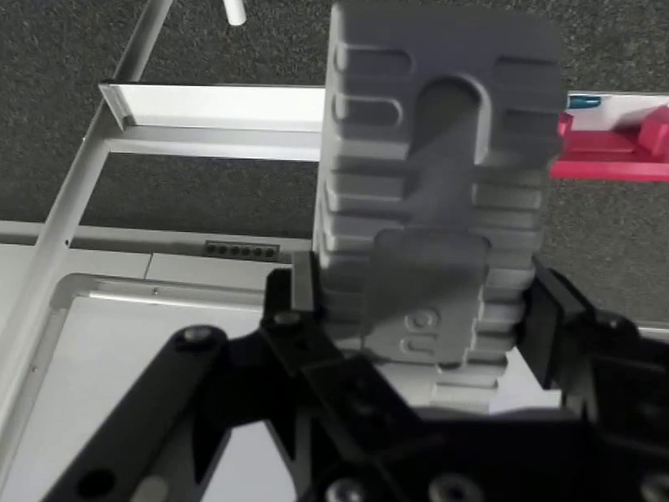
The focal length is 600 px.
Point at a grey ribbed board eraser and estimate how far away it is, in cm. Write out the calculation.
Pixel: (444, 83)
Edge pixels: (317, 197), (541, 214)
Apparent span = sqrt((541 - 317)**2 + (214 - 197)**2) = 225 px
Physical span ~ 5.4 cm
Depth = focal length * physical span / apparent span = 600 * 5.4 / 225 = 14.4 cm
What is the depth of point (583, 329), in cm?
12.7
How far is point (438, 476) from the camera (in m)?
0.077
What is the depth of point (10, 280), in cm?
201.2
